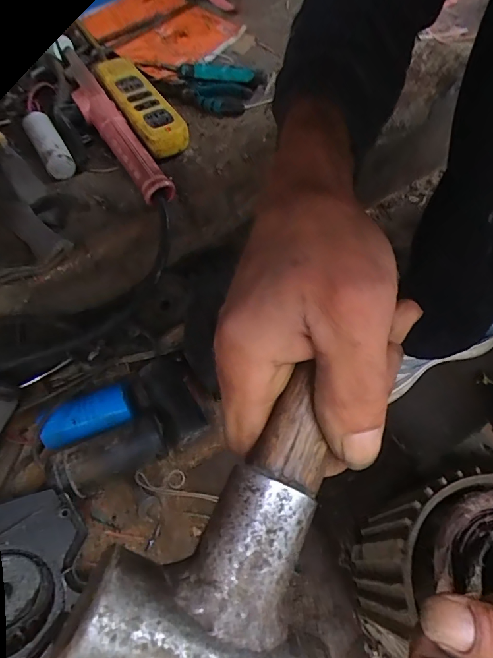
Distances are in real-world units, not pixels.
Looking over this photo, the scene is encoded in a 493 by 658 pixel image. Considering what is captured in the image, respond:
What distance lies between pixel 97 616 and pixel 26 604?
38.1 centimetres

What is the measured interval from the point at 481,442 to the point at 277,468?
264mm

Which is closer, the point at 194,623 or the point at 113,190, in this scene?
the point at 194,623

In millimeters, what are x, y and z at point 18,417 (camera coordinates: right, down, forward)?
(-270, 105, 455)

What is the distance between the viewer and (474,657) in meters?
0.157

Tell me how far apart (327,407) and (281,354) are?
0.086 ft

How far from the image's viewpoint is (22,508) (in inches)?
14.55

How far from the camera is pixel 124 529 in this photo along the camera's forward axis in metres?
0.433

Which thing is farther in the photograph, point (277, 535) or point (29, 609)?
point (29, 609)

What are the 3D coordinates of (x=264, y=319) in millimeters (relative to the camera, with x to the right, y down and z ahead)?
(7, -3, 140)

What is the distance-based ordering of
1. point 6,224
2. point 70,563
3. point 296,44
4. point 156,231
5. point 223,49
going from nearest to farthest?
point 296,44
point 70,563
point 6,224
point 156,231
point 223,49

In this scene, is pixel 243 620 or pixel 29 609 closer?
pixel 243 620

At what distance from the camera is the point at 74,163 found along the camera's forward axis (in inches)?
19.32

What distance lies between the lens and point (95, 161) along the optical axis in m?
0.520

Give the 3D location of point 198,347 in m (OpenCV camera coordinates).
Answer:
(-0.060, 0.022, 0.478)

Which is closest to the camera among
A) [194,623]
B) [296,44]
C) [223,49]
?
[194,623]

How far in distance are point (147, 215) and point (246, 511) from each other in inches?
17.00

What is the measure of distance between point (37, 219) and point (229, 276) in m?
0.233

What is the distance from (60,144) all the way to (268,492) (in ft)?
1.701

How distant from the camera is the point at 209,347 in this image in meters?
0.479

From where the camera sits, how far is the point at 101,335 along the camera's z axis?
0.448 m

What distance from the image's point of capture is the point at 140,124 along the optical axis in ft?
1.640

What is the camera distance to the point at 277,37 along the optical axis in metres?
0.717
